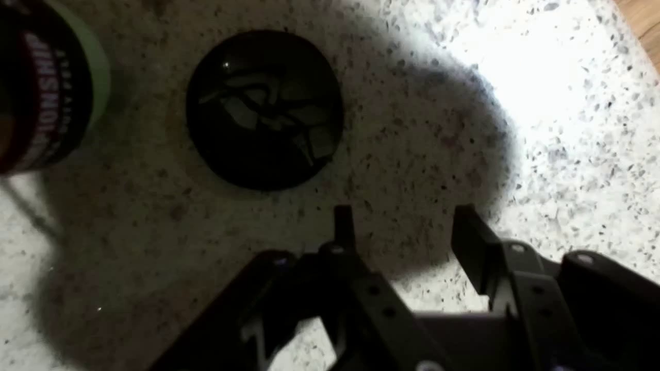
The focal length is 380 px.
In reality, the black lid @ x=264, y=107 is 7.4 cm wide.
